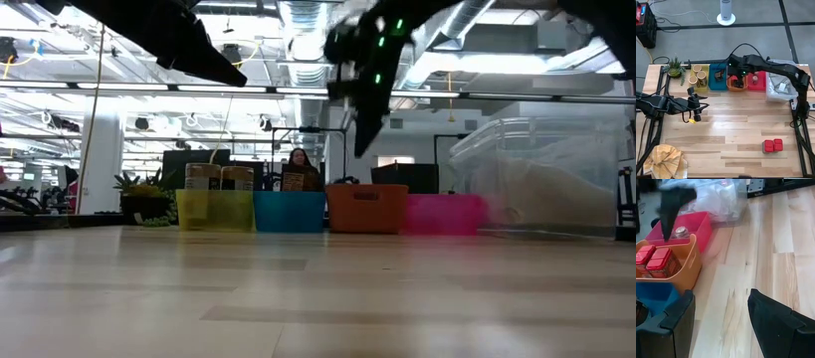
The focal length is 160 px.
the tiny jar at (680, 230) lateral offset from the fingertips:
Left 8.6cm
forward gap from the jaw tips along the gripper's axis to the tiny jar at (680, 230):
39.4cm
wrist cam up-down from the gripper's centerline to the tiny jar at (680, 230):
Up 0.3cm
